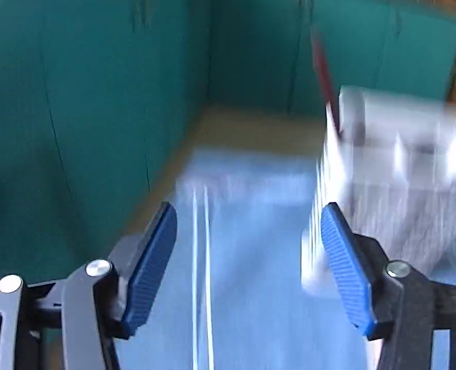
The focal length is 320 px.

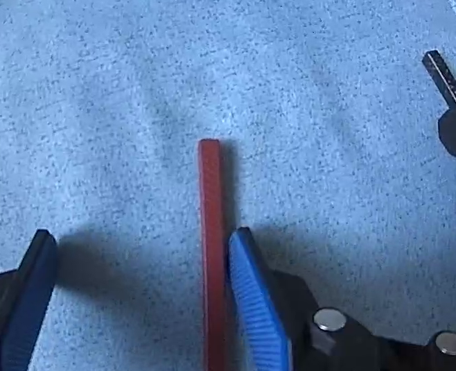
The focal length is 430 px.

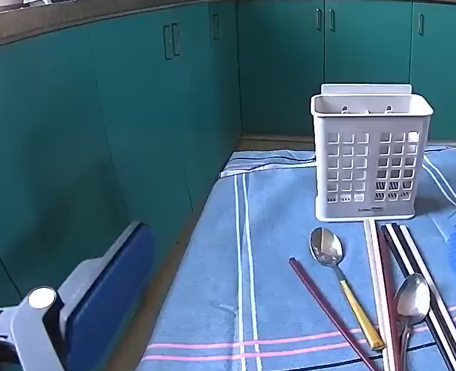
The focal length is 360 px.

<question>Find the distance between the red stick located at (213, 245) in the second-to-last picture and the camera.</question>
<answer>Depth: 13.2 centimeters.</answer>
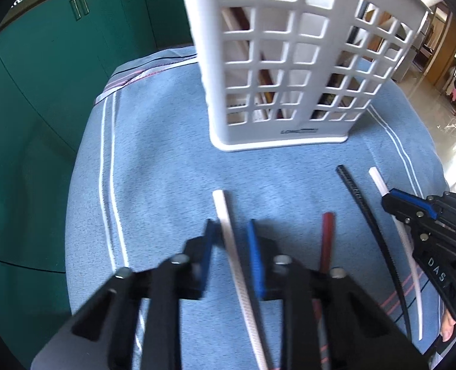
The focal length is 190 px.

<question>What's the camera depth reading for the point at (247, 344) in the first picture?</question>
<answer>25.6 centimeters.</answer>
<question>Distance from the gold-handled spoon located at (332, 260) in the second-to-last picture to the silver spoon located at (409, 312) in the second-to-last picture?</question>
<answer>That's roughly 11.3 centimeters.</answer>
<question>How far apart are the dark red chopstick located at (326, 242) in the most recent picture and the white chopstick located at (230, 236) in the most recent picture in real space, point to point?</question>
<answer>My estimate is 7.3 centimeters.</answer>
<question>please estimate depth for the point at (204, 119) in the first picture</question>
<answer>Maybe 159.3 centimeters.</answer>
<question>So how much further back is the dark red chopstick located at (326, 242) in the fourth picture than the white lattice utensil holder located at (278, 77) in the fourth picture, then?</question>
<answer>3.3 centimeters, approximately.</answer>
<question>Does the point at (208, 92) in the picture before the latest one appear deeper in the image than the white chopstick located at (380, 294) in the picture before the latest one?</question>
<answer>Yep.</answer>
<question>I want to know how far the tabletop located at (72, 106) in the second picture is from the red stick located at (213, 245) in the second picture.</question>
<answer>Around 6.6 centimeters, point to point.</answer>
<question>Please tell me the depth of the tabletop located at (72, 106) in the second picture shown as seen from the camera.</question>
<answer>Around 13.6 centimeters.</answer>
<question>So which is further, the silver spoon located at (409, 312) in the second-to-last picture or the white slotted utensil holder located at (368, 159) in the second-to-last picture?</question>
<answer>That's the white slotted utensil holder.</answer>
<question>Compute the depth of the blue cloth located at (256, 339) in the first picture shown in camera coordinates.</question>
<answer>Looks like 26.0 centimeters.</answer>
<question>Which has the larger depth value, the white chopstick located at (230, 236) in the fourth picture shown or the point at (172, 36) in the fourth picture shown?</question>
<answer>The point at (172, 36) in the fourth picture shown is the farther one.</answer>
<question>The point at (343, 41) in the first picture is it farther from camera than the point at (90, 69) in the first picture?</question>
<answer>Yep.</answer>
